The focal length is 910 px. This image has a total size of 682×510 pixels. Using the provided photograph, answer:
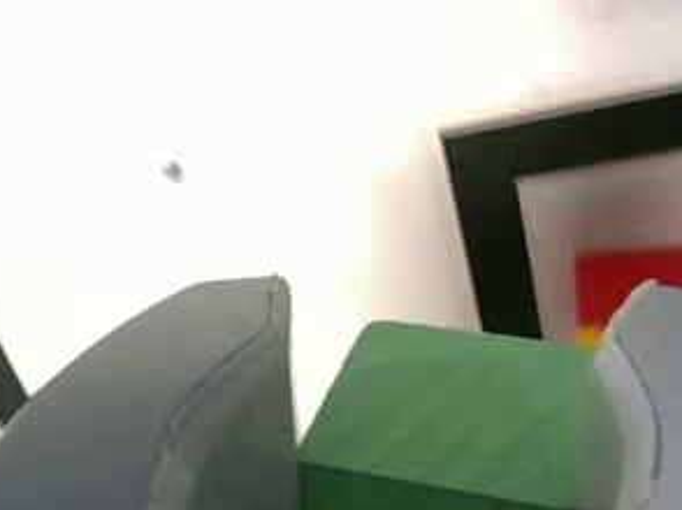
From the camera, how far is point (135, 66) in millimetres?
262

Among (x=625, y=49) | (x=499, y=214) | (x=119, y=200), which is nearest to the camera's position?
(x=625, y=49)

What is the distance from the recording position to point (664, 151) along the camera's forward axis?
0.247m

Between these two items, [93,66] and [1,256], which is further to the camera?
[1,256]

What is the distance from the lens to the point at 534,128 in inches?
9.85

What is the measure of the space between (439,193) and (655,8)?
0.234 ft

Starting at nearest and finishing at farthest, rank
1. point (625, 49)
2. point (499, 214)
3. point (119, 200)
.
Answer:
point (625, 49), point (499, 214), point (119, 200)

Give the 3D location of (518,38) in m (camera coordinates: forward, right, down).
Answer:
(0.240, 0.045, -0.054)

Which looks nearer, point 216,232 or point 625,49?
point 625,49

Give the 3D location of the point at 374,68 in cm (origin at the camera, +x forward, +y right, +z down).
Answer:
(25.1, 0.9, -4.9)

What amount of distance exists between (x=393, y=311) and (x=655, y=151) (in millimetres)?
88

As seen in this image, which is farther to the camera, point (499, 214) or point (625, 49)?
point (499, 214)

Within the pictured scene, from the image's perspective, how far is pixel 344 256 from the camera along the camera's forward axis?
0.278m

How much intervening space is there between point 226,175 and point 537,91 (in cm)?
9.1

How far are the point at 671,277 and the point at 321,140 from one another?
103 millimetres

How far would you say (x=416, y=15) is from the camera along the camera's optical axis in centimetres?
24.2

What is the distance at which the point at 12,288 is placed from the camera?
1.007 feet

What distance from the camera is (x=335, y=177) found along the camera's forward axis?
267mm

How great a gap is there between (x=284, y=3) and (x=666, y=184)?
112mm

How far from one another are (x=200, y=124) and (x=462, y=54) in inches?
3.01

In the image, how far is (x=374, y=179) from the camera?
10.43 inches

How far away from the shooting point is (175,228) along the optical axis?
11.20 inches

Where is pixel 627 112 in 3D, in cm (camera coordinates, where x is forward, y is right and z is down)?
(24.4, 7.4, -3.6)
